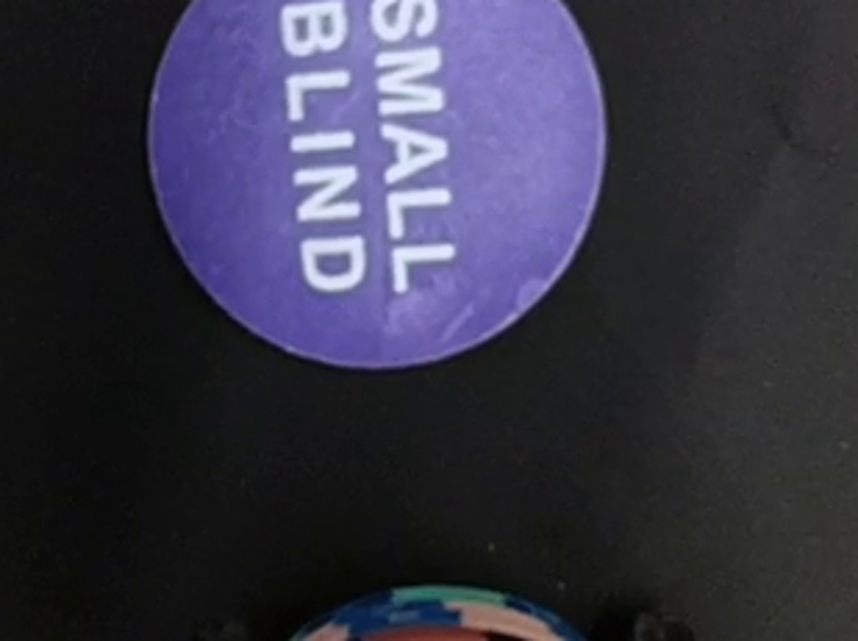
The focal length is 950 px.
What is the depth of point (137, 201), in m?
0.098
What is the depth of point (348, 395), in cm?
9.5
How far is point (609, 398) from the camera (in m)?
0.093
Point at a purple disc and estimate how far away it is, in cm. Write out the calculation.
Location: (379, 106)
Edge pixels: (161, 66), (593, 210)
Apparent size = sqrt((593 - 161)**2 + (210 - 66)**2) = 455 px
Real size ~ 4.7 cm
Depth = focal length * real size / apparent size = 950 * 4.7 / 455 = 9.8 cm
